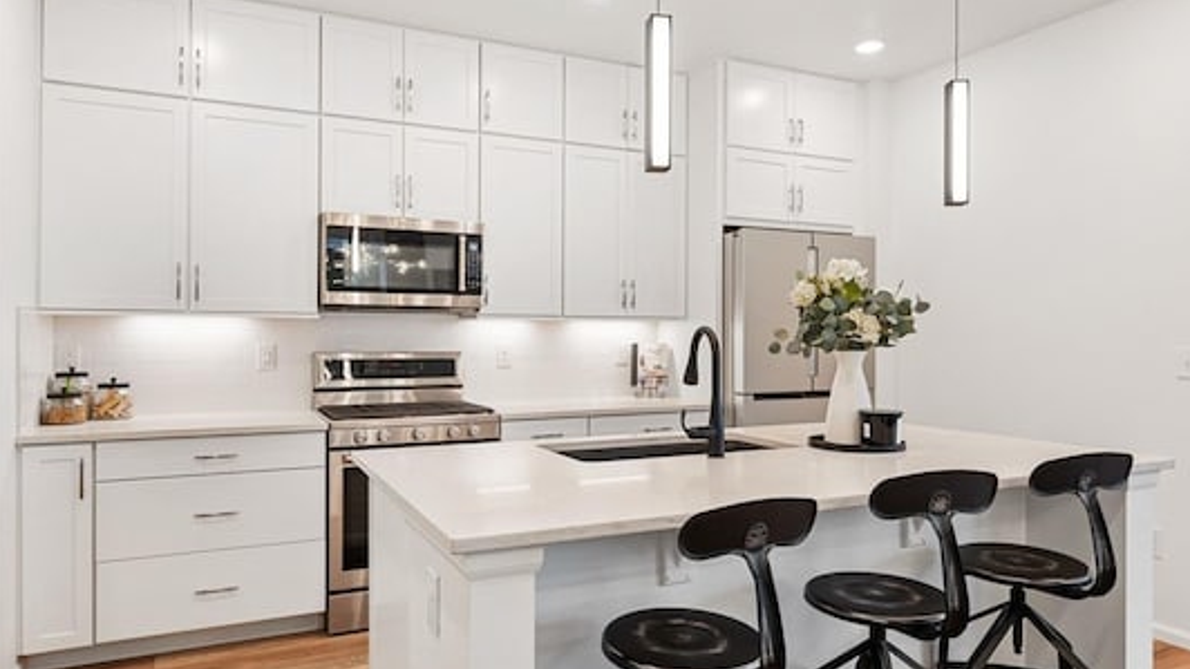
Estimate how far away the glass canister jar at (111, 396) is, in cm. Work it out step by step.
Endpoints: (90, 401), (133, 401)
True size ≈ 18.3 cm
Size in the image = 133 − 90 = 43 px
Focal length ≈ 810 px
Depth = focal length × true size / size in the image = 810 × 18.3 / 43 = 344.7 cm
